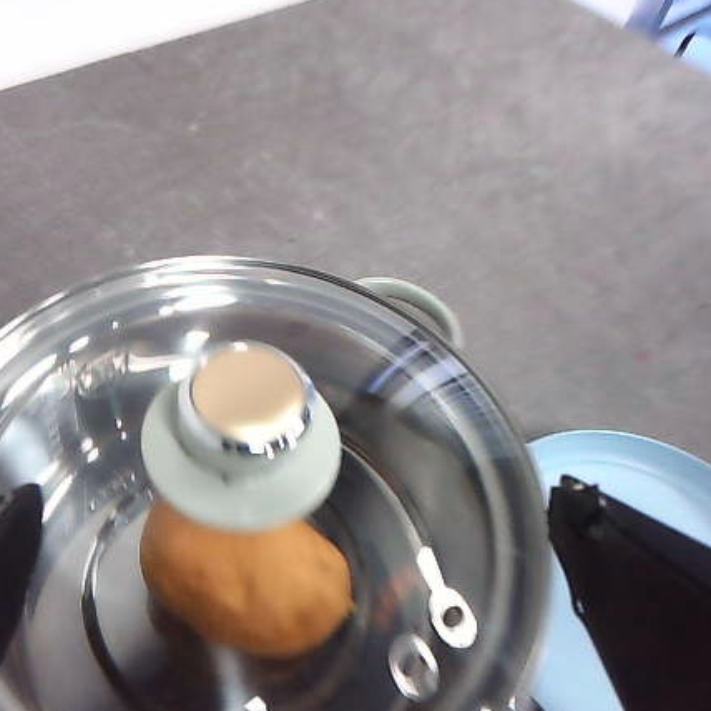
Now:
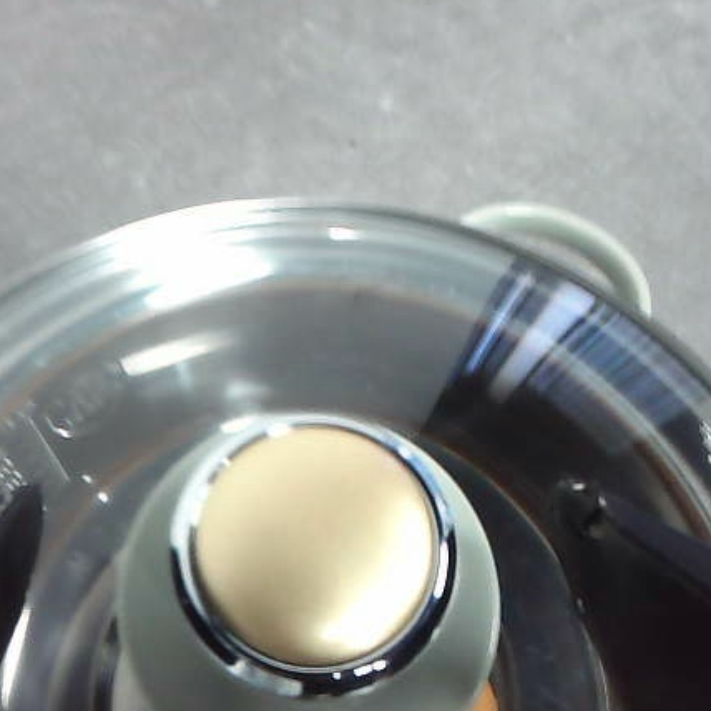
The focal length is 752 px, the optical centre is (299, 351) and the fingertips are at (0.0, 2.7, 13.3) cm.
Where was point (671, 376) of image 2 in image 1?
[472, 389]
